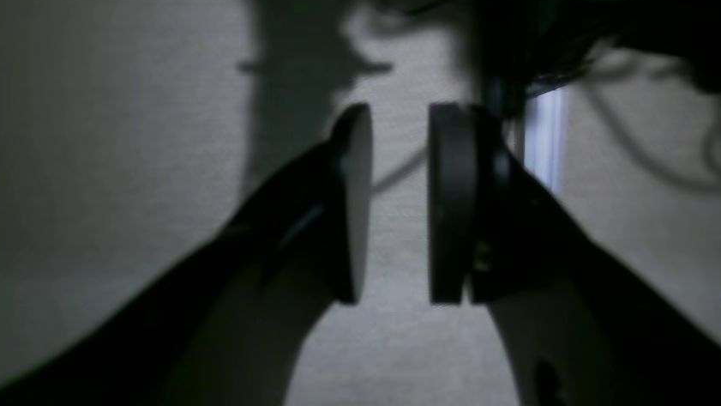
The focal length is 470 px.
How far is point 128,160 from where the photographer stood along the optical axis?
0.812 ft

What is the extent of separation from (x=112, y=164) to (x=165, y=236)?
45mm

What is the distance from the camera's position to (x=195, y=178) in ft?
0.811

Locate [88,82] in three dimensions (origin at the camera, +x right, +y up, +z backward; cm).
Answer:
(-13.0, 5.8, -23.6)

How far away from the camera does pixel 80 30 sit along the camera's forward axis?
0.226 m

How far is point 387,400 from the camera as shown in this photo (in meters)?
0.276

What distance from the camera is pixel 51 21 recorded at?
22.6 centimetres

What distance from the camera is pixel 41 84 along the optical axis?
0.786ft

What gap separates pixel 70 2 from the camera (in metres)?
0.223

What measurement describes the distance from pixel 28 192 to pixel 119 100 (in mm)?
75

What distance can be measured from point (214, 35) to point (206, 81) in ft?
0.073

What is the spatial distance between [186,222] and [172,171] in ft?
0.093

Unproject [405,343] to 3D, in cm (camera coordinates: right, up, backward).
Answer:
(2.5, -7.7, -26.0)

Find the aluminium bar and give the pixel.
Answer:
(545, 133)

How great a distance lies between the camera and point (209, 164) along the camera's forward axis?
24.3cm
